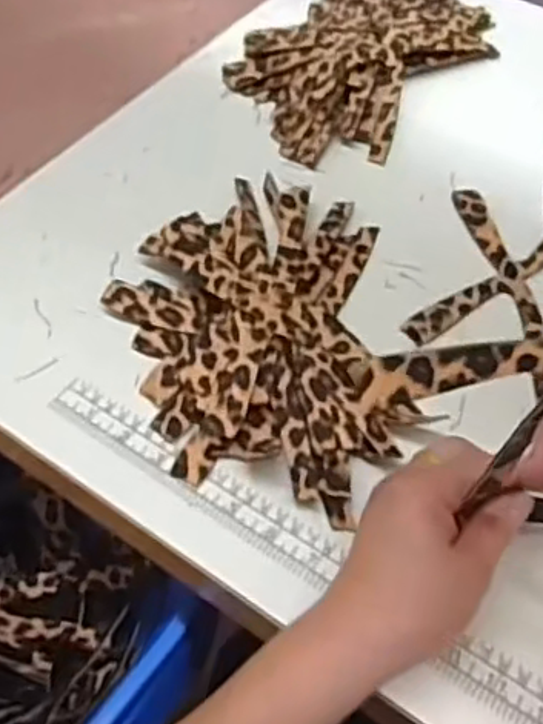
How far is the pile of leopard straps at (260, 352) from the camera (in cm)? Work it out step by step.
Endpoints: (338, 202), (338, 530)
Physical size ≈ 18.7 cm
Size in pixels = 530 - 202 = 328 px
Focal length ≈ 890 px
Depth = focal length · physical size / size in pixels = 890 · 18.7 / 328 = 50.7 cm
